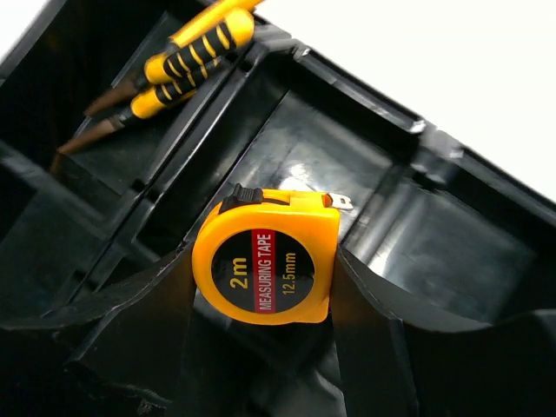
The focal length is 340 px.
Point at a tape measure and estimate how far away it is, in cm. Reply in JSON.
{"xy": [265, 247], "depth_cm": 12.6}
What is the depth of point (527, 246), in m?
0.245
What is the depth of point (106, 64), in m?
0.258
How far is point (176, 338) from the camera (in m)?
0.116
